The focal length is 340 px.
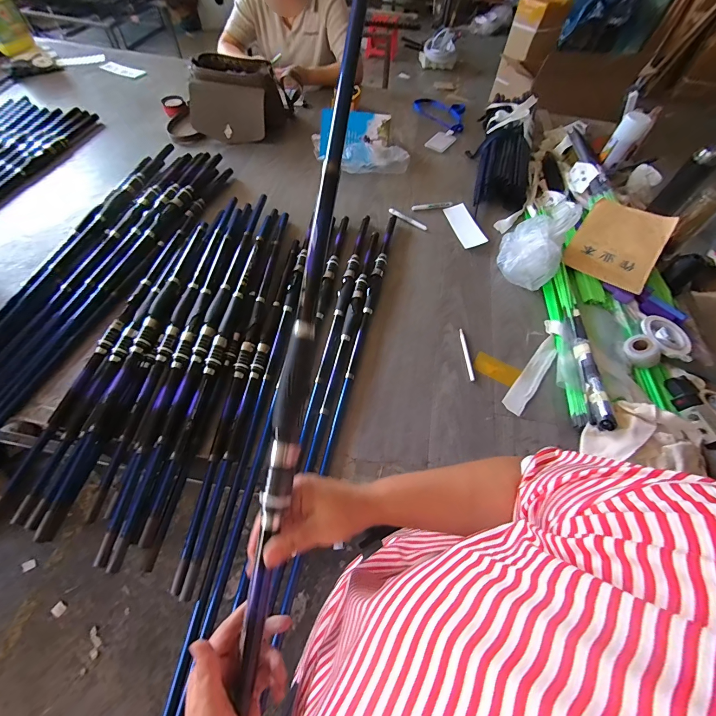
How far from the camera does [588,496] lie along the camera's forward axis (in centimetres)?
25.4

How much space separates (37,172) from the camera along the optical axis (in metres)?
0.955

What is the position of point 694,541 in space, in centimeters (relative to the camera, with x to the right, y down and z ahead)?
(18.0, 9.8, 18.1)

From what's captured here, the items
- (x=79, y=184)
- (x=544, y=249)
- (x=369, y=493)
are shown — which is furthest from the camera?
(x=79, y=184)

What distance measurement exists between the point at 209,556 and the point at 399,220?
2.834 feet

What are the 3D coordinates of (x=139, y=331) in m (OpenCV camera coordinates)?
(-0.423, -0.051, 0.657)

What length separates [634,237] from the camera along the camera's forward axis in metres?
0.843

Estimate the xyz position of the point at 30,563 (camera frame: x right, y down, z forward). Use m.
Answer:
(-1.087, 0.683, 1.126)

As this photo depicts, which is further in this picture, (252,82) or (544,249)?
(252,82)

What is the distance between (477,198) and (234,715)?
1.126m

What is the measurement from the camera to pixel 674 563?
0.584 ft

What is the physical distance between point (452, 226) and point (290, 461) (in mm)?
838

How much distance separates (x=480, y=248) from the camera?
0.887m

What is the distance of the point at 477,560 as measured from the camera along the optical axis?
0.796 ft

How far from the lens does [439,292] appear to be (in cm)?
80.1

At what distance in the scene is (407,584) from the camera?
0.251 meters

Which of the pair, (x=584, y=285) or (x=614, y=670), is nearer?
(x=614, y=670)

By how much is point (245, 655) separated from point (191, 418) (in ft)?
1.222

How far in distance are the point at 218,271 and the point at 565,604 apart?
768mm

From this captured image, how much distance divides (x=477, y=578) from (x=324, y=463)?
379mm

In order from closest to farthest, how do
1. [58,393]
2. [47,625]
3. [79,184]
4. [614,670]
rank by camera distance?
1. [614,670]
2. [58,393]
3. [79,184]
4. [47,625]

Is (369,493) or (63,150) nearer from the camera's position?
(369,493)

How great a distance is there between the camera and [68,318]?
0.700 m
